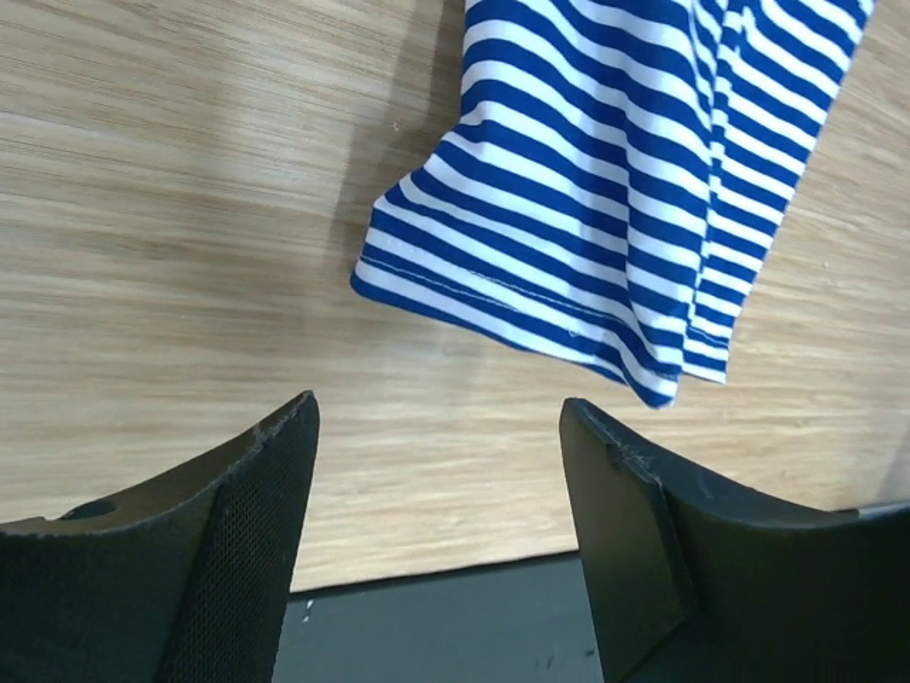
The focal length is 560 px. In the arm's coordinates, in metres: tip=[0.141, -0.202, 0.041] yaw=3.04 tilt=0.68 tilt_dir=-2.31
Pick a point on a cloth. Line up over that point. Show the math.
Cloth: at (589, 224)
Going straight down, the gripper lands at: (395, 366)
Offset right in the image ≈ 0.049 m
Offset up in the image ≈ 0.047 m
Image right, in the arm's axes = (cos(yaw), sin(yaw)) = (cos(3.04), sin(3.04)) = (-0.995, 0.101)
Image up, in the arm's axes = (-sin(yaw), cos(yaw)) = (-0.101, -0.995)
Move = offset right × image right + offset up × image up = 0.049 × (-0.995, 0.101) + 0.047 × (-0.101, -0.995) = (-0.054, -0.042) m
New position = tip + move = (0.141, -0.202) + (-0.054, -0.042) = (0.087, -0.244) m
Length of the move = √((-0.054)² + (-0.042)²) = 0.068 m
Lined up before moving (within 0.02 m)? 0.068 ≥ 0.02, so no
